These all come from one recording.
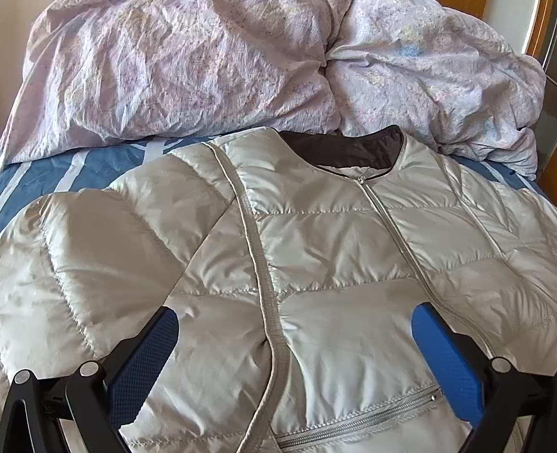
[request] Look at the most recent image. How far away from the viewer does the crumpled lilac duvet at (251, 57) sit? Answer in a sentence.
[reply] It's 327 millimeters away.
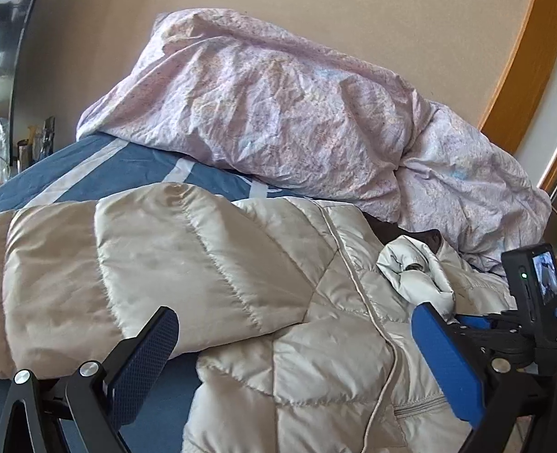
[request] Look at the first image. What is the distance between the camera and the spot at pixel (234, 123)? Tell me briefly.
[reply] 373 millimeters, roughly.
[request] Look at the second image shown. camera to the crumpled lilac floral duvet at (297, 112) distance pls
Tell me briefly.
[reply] Around 443 millimeters.
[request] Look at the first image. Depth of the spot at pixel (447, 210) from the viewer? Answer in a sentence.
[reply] I'd estimate 312 millimeters.
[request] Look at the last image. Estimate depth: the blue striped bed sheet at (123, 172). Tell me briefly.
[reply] About 355 millimeters from the camera.
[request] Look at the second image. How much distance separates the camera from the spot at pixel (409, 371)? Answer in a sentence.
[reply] It's about 202 millimeters away.
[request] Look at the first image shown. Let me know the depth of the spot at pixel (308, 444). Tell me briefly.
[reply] Maybe 127 millimeters.
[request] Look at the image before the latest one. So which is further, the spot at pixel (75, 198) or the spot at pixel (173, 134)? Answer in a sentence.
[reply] The spot at pixel (173, 134), it's more distant.
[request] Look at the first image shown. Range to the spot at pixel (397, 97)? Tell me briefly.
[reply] Somewhere near 387 millimeters.
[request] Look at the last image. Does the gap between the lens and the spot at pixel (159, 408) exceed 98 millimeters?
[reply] Yes
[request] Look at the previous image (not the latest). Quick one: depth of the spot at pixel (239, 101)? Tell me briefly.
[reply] Roughly 354 millimeters.
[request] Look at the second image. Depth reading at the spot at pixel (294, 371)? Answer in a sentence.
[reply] Its depth is about 178 millimeters.
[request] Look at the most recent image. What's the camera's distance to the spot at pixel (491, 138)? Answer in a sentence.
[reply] The spot at pixel (491, 138) sits about 573 millimeters away.
